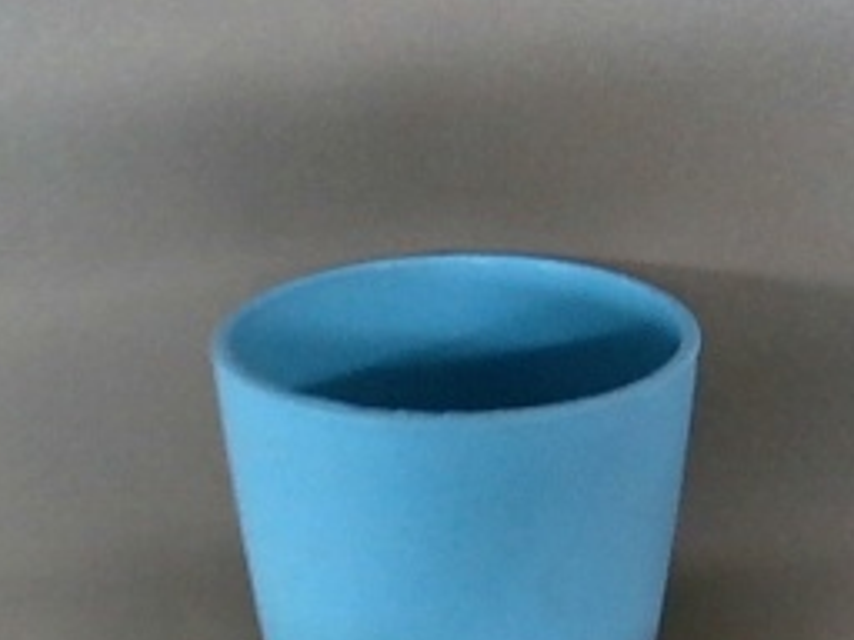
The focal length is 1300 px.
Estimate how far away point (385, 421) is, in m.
0.184
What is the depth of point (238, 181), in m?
0.250
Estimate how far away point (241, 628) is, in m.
0.287
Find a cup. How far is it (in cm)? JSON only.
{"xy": [458, 425], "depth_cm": 18.3}
